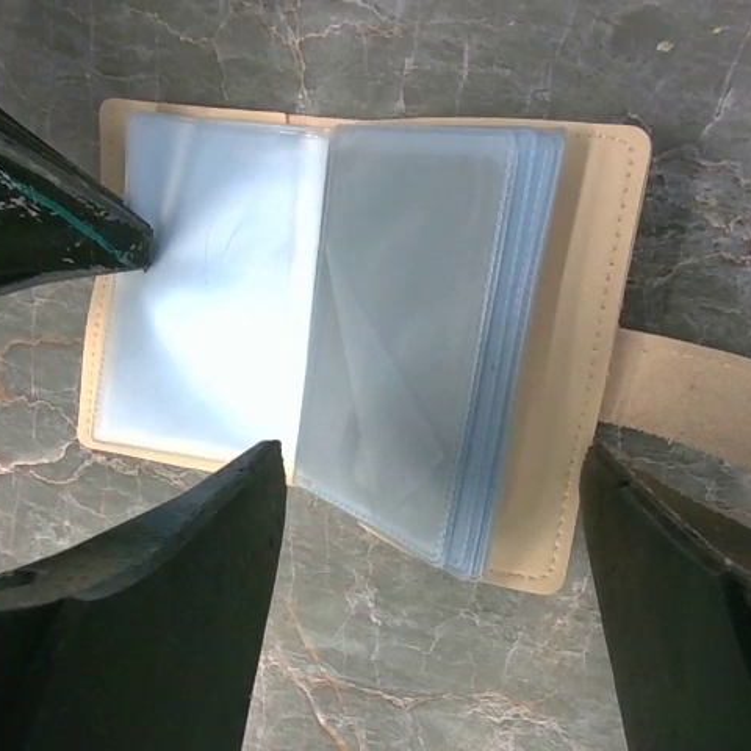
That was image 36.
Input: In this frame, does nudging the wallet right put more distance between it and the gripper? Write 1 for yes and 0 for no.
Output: 0
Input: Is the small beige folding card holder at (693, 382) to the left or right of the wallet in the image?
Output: Right.
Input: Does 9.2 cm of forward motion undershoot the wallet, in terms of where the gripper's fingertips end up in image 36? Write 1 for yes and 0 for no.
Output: 0
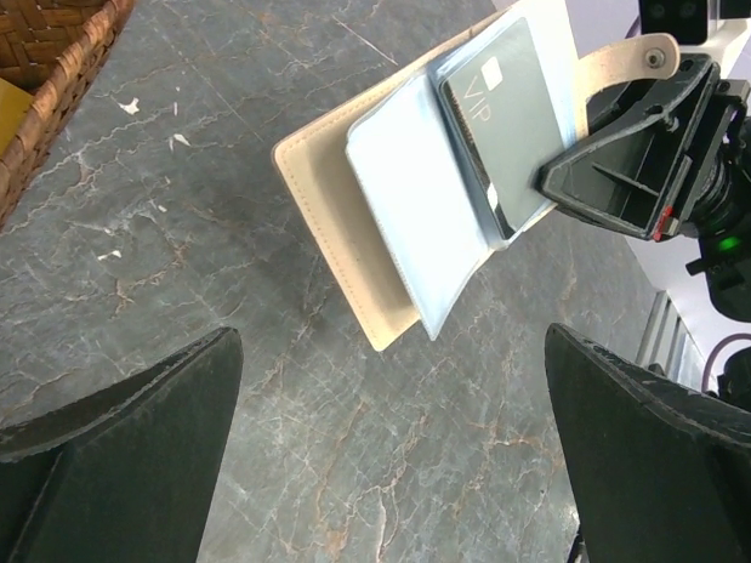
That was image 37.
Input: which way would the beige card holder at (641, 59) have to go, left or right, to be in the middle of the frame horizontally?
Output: Left.
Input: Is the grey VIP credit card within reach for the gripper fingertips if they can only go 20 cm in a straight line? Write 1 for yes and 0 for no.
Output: 1
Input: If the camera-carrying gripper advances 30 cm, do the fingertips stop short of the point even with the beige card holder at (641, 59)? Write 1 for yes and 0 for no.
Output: 0
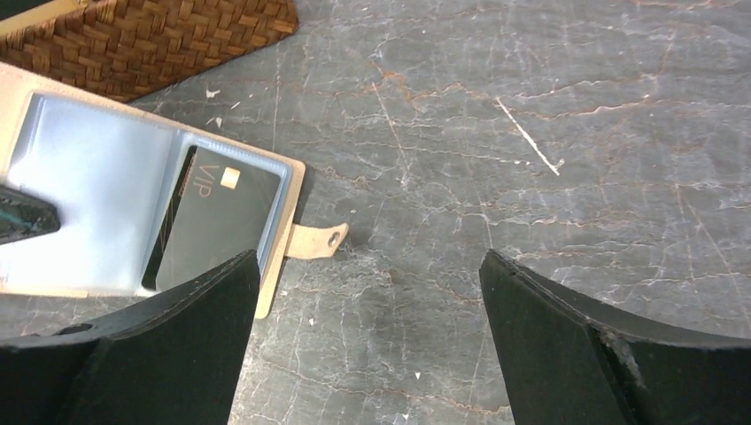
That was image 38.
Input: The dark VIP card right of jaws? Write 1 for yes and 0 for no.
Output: 0
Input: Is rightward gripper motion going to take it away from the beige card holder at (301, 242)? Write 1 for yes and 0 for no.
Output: 1
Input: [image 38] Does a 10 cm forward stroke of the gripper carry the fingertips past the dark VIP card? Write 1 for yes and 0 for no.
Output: 1
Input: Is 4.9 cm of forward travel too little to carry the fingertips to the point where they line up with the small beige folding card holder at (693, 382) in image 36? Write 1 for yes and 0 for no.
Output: 0
